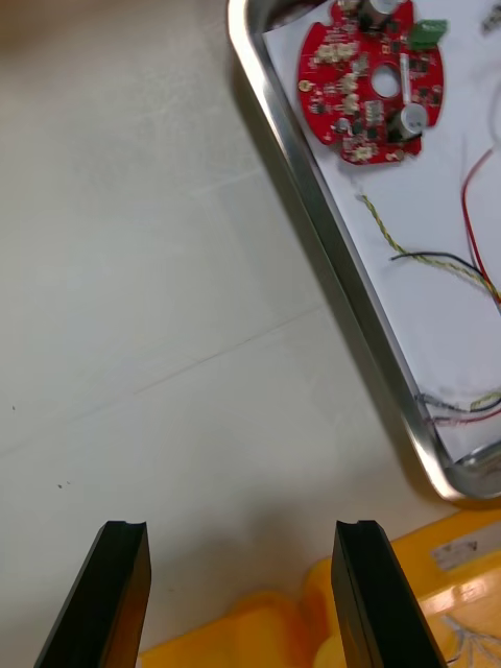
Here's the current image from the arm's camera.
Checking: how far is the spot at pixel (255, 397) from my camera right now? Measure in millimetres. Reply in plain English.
From where the picture was taken, the spot at pixel (255, 397) is about 270 millimetres away.
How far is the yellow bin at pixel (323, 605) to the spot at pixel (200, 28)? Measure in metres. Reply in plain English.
The straight-line distance between the yellow bin at pixel (323, 605) and the spot at pixel (200, 28) is 0.369 metres.
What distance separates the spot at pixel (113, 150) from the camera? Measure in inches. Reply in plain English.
In camera coordinates, the spot at pixel (113, 150) has a depth of 9.6 inches.
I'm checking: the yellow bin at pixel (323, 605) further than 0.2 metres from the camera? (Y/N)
Y
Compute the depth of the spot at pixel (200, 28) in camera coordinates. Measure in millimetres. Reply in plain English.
The estimated depth of the spot at pixel (200, 28) from the camera is 235 millimetres.
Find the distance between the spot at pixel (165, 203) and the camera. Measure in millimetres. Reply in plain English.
The distance from the camera to the spot at pixel (165, 203) is 250 millimetres.
